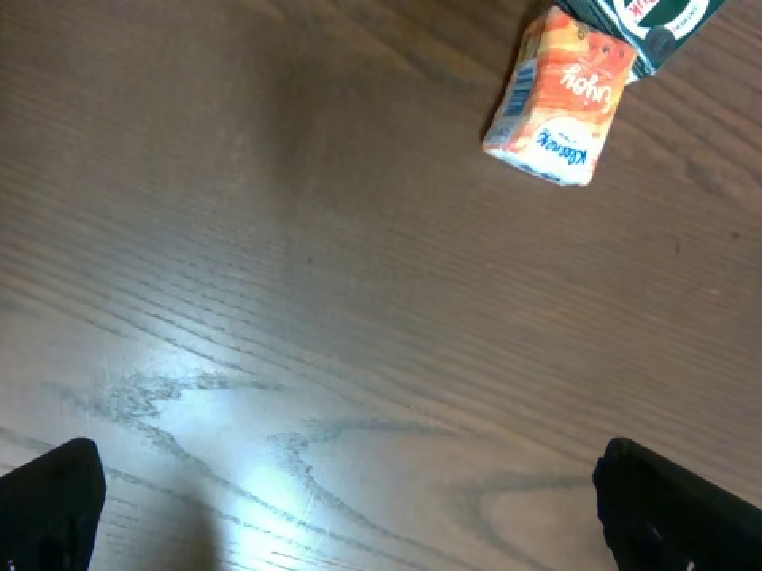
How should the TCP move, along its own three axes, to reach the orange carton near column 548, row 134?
10.0 cm to the right / 2.9 cm up / 18.8 cm forward
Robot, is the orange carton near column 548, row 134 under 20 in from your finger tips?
Yes
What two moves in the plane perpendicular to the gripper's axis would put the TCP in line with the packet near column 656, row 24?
15.6 cm to the right / 7.8 cm up
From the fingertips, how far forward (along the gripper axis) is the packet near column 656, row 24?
21.5 cm
